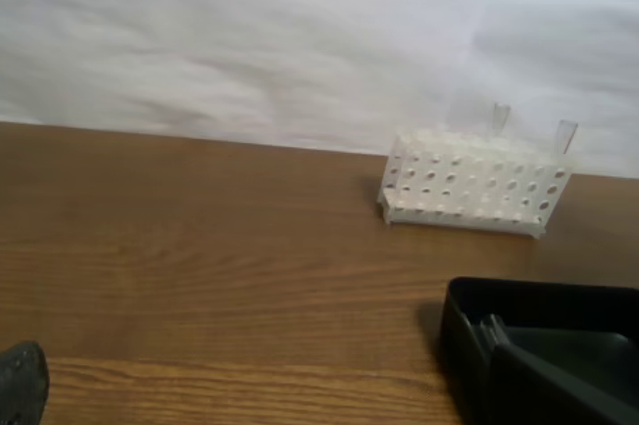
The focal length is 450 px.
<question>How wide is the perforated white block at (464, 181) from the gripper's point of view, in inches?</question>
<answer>4 inches</answer>
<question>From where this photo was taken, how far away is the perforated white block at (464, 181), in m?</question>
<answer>It's 0.47 metres away.</answer>
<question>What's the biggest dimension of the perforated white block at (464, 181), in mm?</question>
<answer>It's about 188 millimetres long.</answer>
